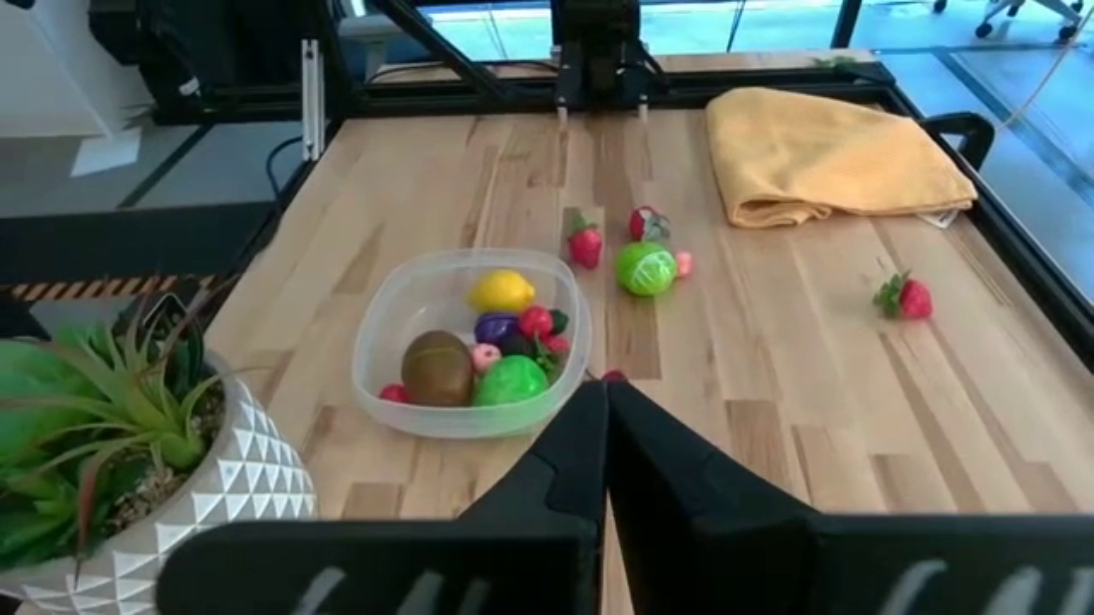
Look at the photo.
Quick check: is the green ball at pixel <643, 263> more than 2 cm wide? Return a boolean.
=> True
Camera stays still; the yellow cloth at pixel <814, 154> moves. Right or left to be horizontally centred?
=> left
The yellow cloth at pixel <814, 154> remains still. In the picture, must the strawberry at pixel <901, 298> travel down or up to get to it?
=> up
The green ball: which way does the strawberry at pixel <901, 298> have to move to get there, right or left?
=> left
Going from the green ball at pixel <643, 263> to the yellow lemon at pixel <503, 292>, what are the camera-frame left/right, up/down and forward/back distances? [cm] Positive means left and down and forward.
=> +11.4, +2.5, -3.2
